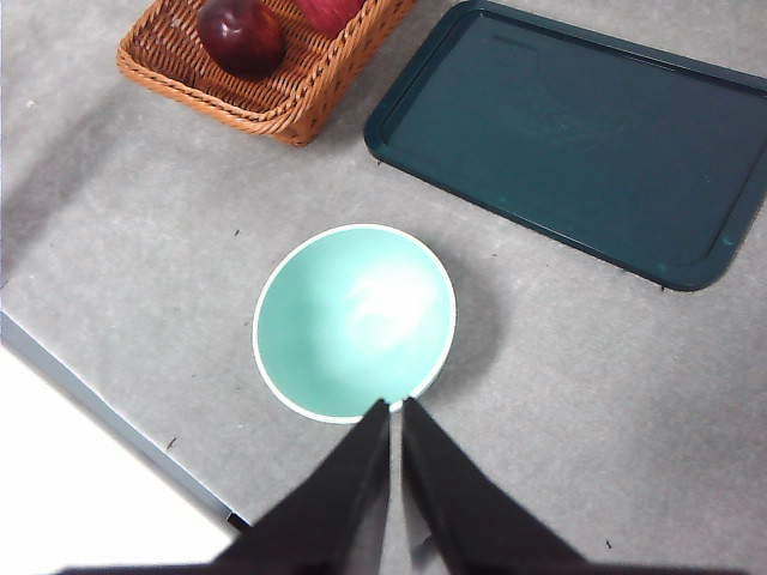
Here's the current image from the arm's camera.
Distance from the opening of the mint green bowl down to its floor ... 5 cm
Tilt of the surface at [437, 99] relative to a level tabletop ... 1°
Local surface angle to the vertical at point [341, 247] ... 19°
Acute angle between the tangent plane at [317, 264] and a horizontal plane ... 69°
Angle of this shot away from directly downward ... 27°
